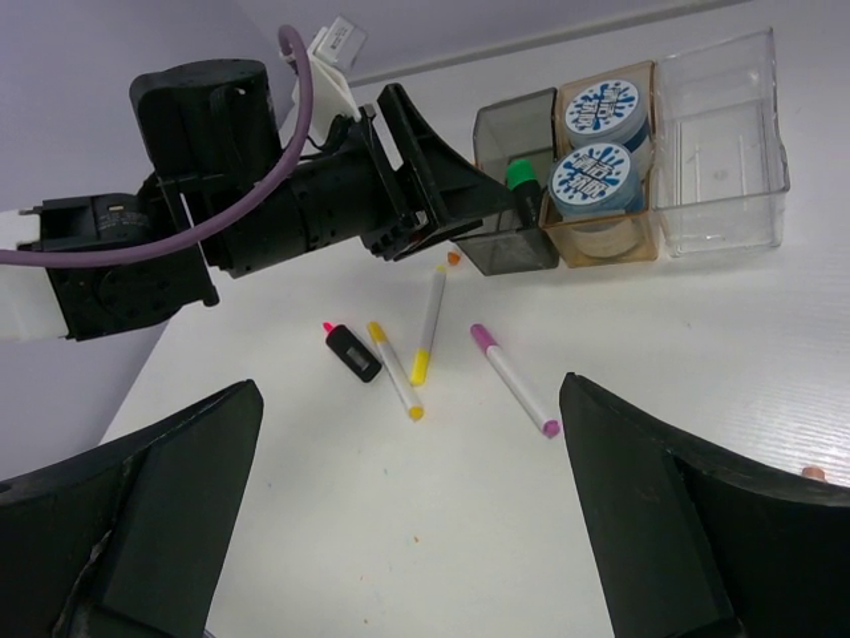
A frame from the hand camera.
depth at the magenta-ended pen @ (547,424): 15.1 in
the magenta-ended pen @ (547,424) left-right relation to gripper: right
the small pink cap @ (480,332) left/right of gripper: right
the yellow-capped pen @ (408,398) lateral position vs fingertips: 0.4 in to the left
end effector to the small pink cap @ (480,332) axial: 8.0 in
